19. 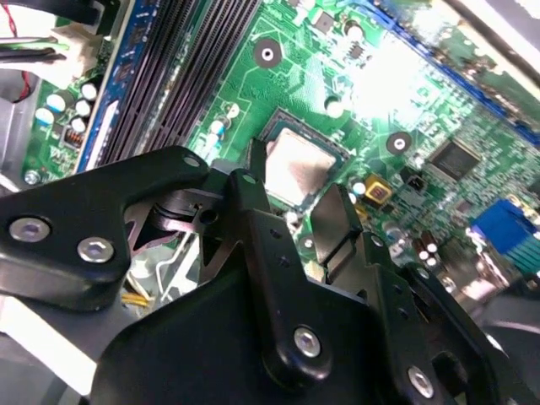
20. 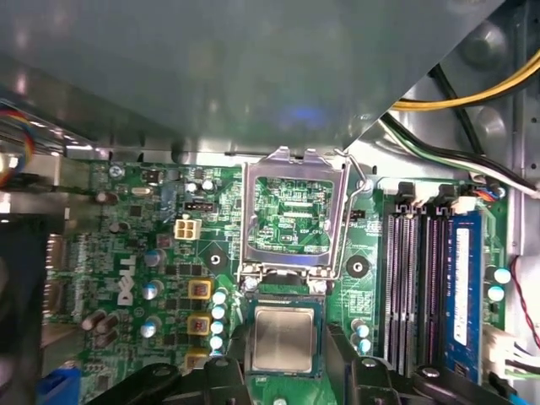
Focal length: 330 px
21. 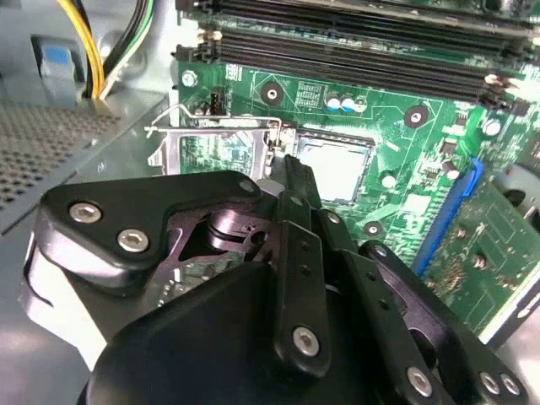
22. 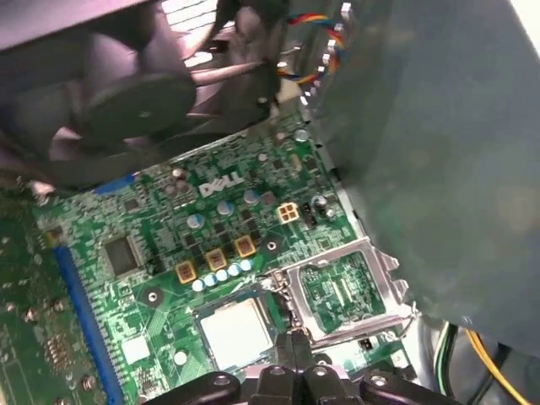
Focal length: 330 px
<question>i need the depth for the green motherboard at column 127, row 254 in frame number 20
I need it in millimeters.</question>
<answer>177 millimeters.</answer>
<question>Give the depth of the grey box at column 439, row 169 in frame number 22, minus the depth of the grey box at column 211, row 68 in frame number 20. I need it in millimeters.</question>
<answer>32 millimeters.</answer>
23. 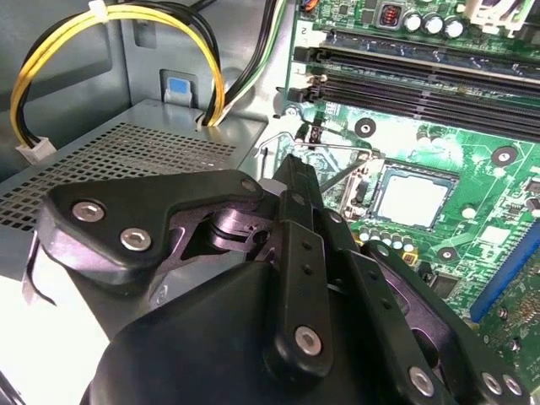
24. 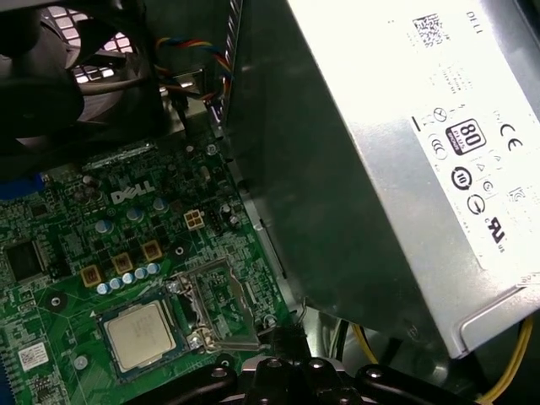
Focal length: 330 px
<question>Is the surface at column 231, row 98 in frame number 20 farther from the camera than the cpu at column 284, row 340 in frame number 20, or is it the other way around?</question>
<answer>The cpu at column 284, row 340 in frame number 20.</answer>
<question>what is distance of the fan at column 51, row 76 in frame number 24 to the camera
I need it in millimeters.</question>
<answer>111 millimeters.</answer>
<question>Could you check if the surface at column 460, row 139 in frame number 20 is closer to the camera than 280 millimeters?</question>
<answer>Yes.</answer>
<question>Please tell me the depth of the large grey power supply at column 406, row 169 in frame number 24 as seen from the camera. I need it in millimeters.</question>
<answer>91 millimeters.</answer>
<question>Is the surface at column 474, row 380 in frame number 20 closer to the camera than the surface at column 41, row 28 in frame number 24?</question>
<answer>No.</answer>
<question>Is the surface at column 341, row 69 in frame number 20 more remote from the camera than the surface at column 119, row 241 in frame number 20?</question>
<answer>No.</answer>
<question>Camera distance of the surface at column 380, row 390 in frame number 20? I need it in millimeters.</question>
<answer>89 millimeters.</answer>
